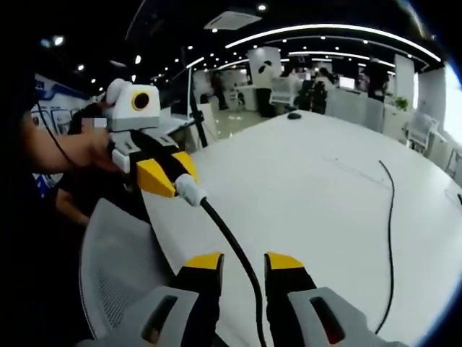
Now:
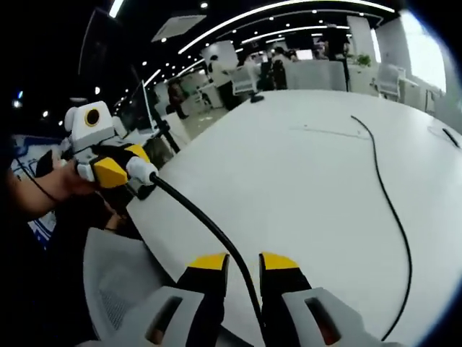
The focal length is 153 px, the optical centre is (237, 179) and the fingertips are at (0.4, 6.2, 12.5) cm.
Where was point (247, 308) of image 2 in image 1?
[237, 307]
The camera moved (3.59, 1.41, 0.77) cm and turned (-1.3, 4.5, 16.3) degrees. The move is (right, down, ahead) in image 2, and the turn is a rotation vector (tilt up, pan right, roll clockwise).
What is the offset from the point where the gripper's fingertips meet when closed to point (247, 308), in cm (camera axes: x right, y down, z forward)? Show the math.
In image 1: (237, 307)
Lens distortion: too large to triangulate
Depth: about 17.5 cm
Right of the camera: about 1.5 cm
Down from the camera: about 19.9 cm
Offset = (right, down, depth) - fingertips = (1.5, 19.9, 17.5) - (0.4, 6.2, 12.5) = (1.1, 13.7, 5.0) cm
Between the fingers? no
